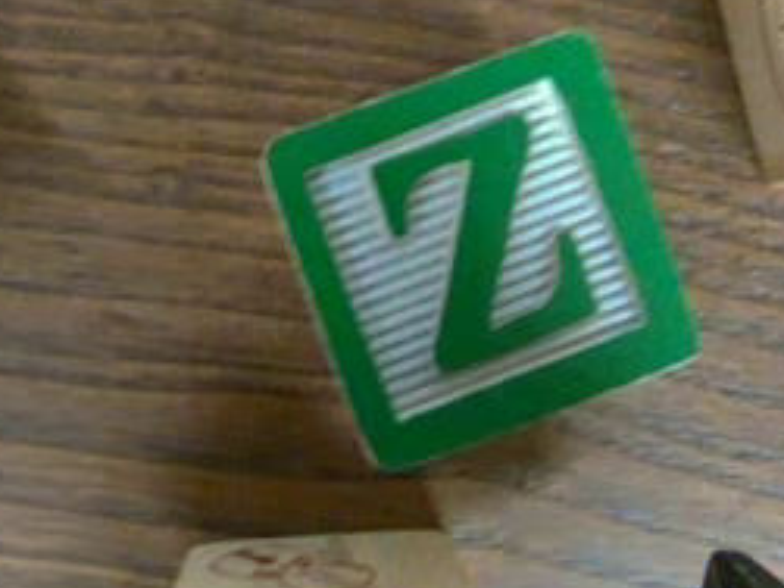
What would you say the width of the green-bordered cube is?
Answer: 0.030m wide.
